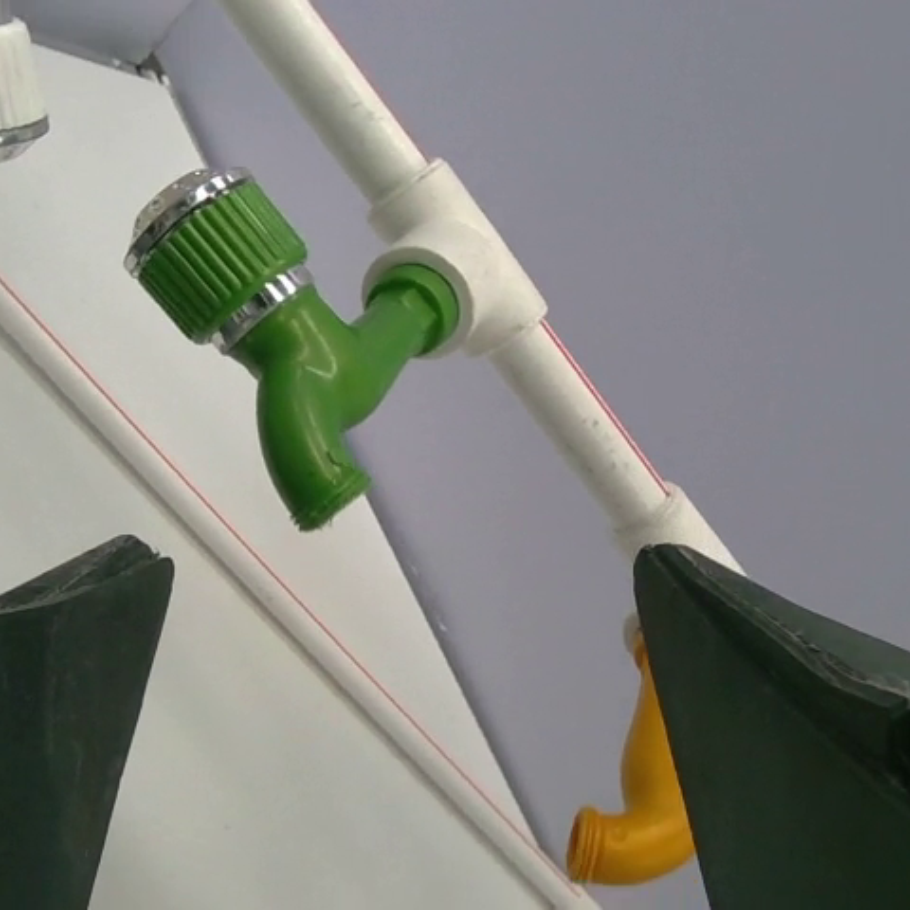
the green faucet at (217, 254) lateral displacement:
left 0.04 m
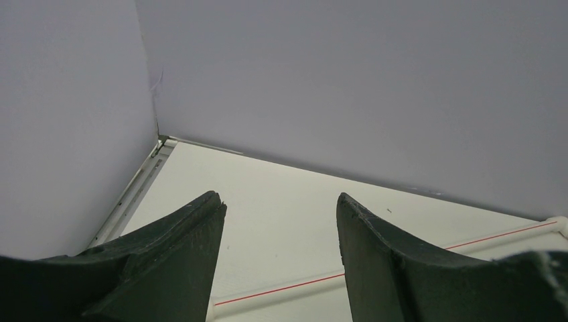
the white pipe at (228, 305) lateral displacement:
left 0.09 m
